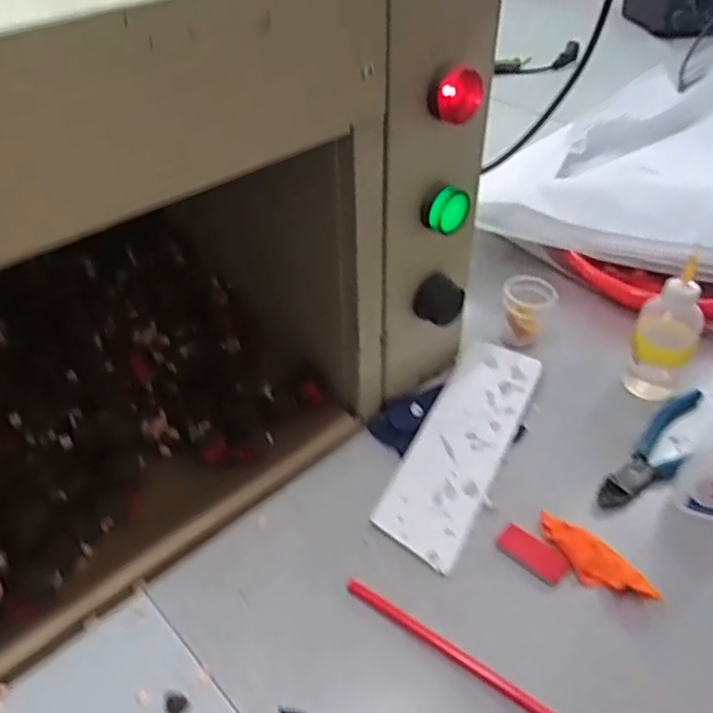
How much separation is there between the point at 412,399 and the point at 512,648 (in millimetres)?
179

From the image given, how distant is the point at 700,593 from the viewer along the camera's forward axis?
1.235ft

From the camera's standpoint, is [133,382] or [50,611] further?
[133,382]

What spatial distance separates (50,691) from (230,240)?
28.4cm

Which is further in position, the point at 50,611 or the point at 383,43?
the point at 50,611

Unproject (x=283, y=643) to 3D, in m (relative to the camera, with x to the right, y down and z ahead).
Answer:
(-0.038, 0.149, 0.353)

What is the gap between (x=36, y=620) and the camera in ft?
1.151

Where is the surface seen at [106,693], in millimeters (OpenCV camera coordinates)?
(-121, 164, 330)

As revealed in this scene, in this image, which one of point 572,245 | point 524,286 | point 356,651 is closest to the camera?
point 356,651

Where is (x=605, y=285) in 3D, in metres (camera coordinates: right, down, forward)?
(0.206, -0.059, 0.564)

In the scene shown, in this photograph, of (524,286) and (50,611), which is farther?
(524,286)

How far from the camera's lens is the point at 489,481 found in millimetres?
426

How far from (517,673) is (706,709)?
0.086 metres

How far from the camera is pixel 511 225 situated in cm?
59.4

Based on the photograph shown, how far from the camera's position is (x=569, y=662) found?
339mm

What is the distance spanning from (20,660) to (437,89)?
0.355m

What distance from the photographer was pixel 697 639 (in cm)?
35.2

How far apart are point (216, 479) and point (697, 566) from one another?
28.1 centimetres

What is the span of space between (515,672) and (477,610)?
3.7 centimetres

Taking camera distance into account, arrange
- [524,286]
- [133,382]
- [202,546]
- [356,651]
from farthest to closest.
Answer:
[524,286], [133,382], [202,546], [356,651]

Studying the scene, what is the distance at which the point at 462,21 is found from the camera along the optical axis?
1.126 ft

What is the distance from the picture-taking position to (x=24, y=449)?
15.40 inches

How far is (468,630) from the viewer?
0.352 m
